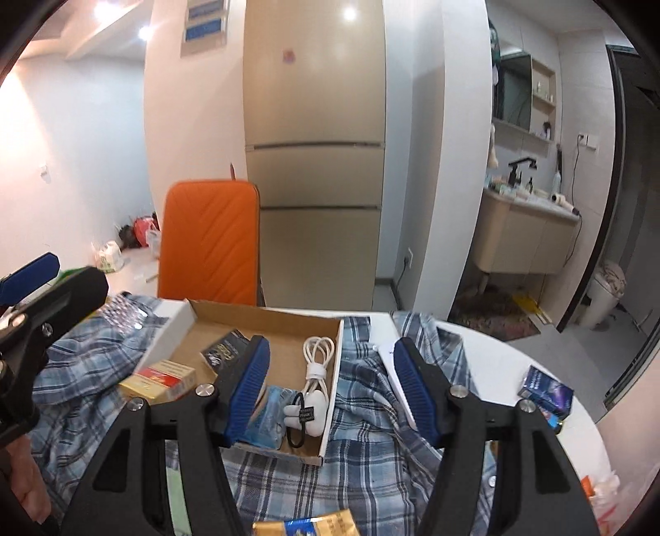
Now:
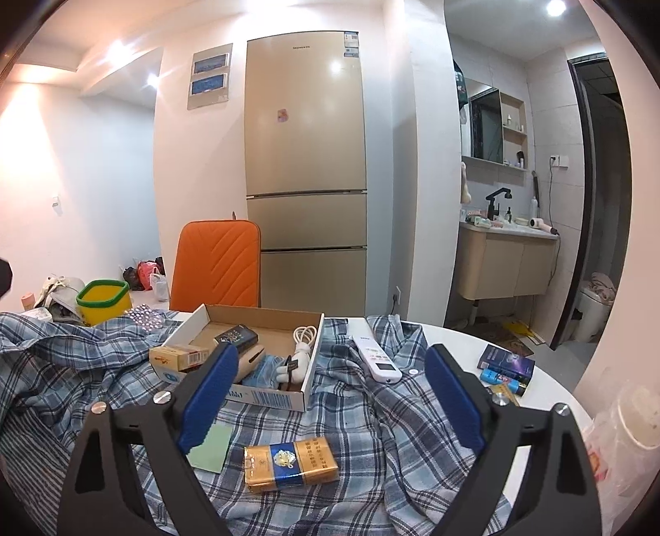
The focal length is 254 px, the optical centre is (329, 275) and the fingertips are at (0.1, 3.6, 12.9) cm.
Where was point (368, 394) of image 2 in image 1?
[402, 446]
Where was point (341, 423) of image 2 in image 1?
[367, 481]
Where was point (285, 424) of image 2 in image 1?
[299, 485]
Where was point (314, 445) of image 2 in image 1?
[337, 522]
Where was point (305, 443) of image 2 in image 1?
[326, 521]
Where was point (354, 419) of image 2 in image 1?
[383, 476]
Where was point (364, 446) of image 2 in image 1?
[394, 512]
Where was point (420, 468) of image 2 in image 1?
out of view
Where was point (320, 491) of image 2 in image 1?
out of view
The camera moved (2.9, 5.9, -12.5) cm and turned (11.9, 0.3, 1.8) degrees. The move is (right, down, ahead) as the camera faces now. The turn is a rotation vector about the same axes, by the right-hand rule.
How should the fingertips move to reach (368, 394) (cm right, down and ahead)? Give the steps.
In image 1: (402, 446)
Lens distortion: too large to triangulate
Depth by eye ≈ 29.4 cm
Right of the camera ≈ 5.0 cm
Down from the camera ≈ 15.0 cm
From the fingertips = (right, down, depth) − fingertips = (5.0, 15.0, 29.4) − (0.1, 3.6, 12.9) = (4.9, 11.4, 16.5) cm
Is that point where the fingertips would close? no
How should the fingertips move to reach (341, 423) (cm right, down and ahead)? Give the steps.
In image 1: (367, 481)
Lens distortion: too large to triangulate
Depth by eye ≈ 26.7 cm
Right of the camera ≈ 1.5 cm
Down from the camera ≈ 17.7 cm
From the fingertips = (right, down, depth) − fingertips = (1.5, 17.7, 26.7) − (0.1, 3.6, 12.9) = (1.4, 14.1, 13.8) cm
Is that point where the fingertips would close? no
